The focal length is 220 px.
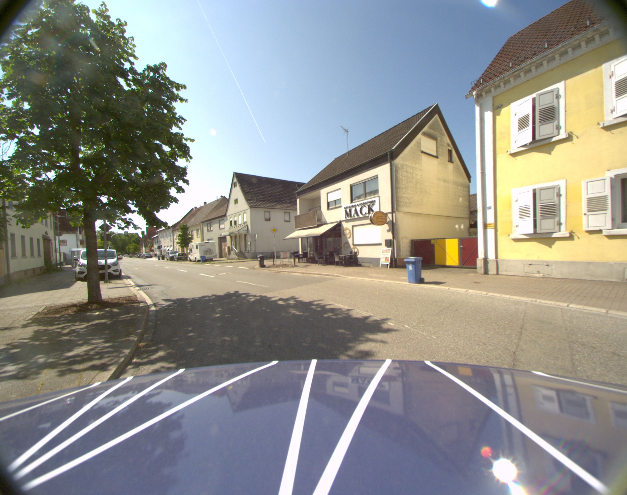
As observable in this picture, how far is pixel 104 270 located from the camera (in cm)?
1363

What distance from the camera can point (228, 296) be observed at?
8.26 m

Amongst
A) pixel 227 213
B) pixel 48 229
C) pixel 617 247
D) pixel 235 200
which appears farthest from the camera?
pixel 227 213

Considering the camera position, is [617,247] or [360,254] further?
[360,254]

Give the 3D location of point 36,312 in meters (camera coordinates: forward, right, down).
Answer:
(6.34, -8.00, 1.79)

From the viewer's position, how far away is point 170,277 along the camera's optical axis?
14931 mm

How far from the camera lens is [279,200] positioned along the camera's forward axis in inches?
1273

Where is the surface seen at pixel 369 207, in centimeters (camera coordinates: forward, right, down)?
(1349, 332, -263)

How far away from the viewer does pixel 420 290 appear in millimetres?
7683

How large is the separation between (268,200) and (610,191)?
96.6 feet

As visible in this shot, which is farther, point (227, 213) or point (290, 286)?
point (227, 213)

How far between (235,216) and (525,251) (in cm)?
3182

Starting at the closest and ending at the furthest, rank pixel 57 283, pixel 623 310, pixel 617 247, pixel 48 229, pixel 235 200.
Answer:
pixel 623 310 < pixel 617 247 < pixel 57 283 < pixel 48 229 < pixel 235 200

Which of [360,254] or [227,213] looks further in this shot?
[227,213]

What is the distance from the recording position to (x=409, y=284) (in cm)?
804

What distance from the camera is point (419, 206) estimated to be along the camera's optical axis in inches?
520

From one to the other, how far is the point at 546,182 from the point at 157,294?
1484 centimetres

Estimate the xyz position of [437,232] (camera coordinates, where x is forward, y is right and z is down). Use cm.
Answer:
(1450, 811, -117)

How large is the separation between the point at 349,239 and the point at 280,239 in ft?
57.1

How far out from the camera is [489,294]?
21.3ft

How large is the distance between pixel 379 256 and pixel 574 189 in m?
7.90

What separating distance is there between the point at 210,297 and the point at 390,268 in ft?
30.4

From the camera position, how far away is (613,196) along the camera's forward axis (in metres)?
6.17
